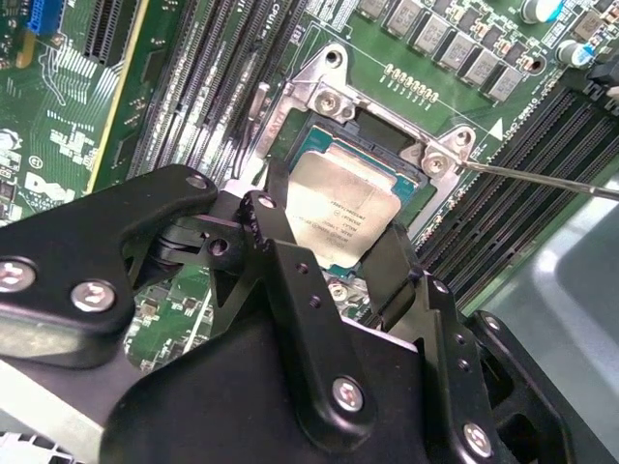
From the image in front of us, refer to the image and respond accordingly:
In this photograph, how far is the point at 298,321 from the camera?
7.0cm

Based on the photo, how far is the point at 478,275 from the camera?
175 mm

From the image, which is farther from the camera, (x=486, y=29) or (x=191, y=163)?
(x=191, y=163)

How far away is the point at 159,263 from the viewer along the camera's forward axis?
10.1cm

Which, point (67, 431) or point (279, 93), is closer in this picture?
point (67, 431)

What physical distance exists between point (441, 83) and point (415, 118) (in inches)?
0.57

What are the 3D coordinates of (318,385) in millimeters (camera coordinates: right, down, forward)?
(2, 24, 60)

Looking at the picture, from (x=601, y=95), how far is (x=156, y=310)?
201 millimetres

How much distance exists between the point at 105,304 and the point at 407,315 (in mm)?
80

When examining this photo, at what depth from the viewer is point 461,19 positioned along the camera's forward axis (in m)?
0.123

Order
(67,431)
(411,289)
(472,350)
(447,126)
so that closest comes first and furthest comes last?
(67,431) < (472,350) < (411,289) < (447,126)

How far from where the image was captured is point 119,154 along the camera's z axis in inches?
4.93

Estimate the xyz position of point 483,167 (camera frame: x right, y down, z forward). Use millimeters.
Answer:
(61, -22, 132)

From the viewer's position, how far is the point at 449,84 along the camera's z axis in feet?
0.440

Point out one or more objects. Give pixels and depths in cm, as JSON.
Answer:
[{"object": "socket", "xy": [382, 130], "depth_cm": 14.2}, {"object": "cpu", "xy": [338, 205], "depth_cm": 14.3}, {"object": "thin lever rod", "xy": [542, 180], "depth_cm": 11.2}]

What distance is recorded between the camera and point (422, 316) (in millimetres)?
103

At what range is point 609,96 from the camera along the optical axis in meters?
0.124

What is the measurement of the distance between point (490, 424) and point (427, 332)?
26 mm
